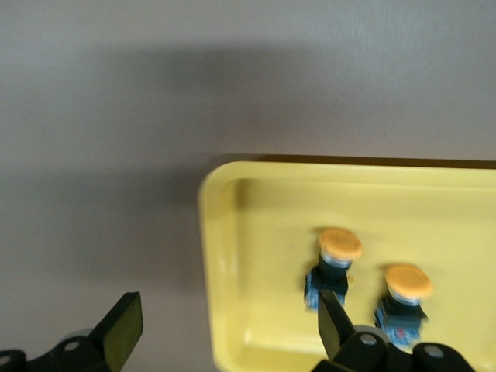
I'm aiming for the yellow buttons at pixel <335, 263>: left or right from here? right
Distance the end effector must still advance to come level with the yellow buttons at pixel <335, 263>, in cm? about 10.3 cm
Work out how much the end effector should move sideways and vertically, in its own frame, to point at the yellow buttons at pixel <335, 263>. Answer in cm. right: 8.9 cm, down: 2.1 cm
